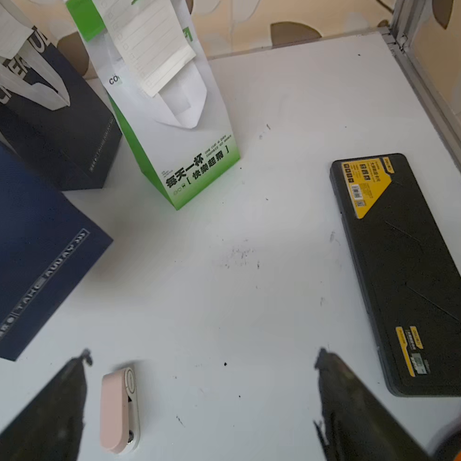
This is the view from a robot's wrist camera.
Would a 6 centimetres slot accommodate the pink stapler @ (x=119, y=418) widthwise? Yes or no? yes
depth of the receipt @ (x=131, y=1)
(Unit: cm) 28.2 centimetres
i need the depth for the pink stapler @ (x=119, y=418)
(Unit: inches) 11.6 inches
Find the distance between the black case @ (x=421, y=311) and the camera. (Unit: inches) 11.8 inches
